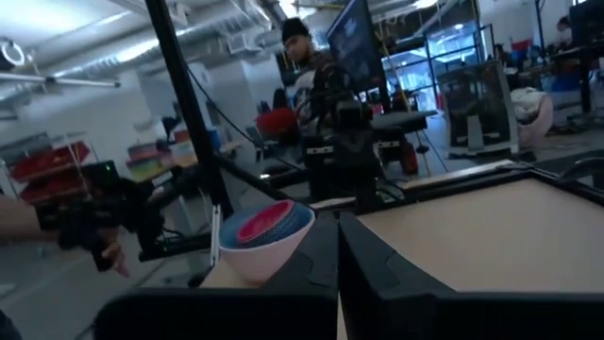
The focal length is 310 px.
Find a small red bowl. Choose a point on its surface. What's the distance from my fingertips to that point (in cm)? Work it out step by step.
Where the fingertips would meet: at (332, 223), depth ≈ 10.9 cm
Small red bowl: at (271, 215), depth ≈ 56.1 cm
Forward = object depth - fingertip depth = 56.1 - 10.9 = 45.2 cm
Right of the fingertips ≈ -6.8 cm
Down from the fingertips ≈ 6.3 cm
Straight-line distance = √(forward² + right² + down²) = √(45.2² + (-6.8)² + 6.3²) = 46.1 cm
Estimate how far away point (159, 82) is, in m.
4.37
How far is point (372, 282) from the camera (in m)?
0.06
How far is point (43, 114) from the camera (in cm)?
408.3
